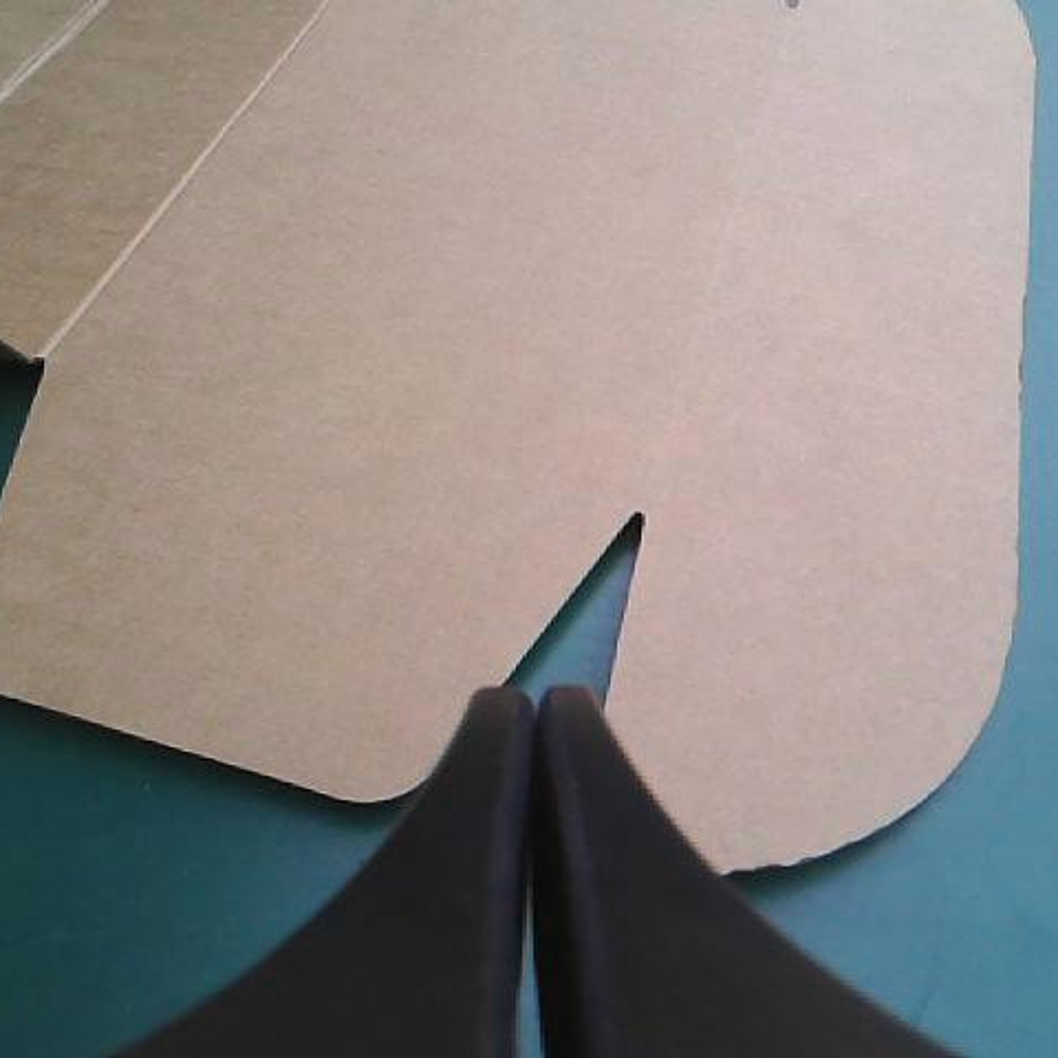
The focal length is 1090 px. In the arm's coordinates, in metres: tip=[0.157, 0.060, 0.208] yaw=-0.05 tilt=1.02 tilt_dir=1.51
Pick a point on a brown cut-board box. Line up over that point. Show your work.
Brown cut-board box: pixel (402, 292)
Going straight down, the gripper lands at: (504, 1019)
Error right in the image ≈ -0.039 m
Error up in the image ≈ 0.213 m
Image right, in the arm's axes = (cos(yaw), sin(yaw)) = (cos(-0.05), sin(-0.05)) = (0.999, -0.050)
Image up, in the arm's axes = (-sin(yaw), cos(yaw)) = (0.050, 0.999)
Move = error right × image right + error up × image up = -0.039 × (0.999, -0.050) + 0.213 × (0.050, 0.999) = (-0.028, 0.215) m
Goal = tip + move = (0.157, 0.060) + (-0.028, 0.215) = (0.129, 0.275) m
Length of the move = √((-0.028)² + 0.215²) = 0.217 m
Lined up already (within 0.02 m)? 0.217 ≥ 0.02, so no
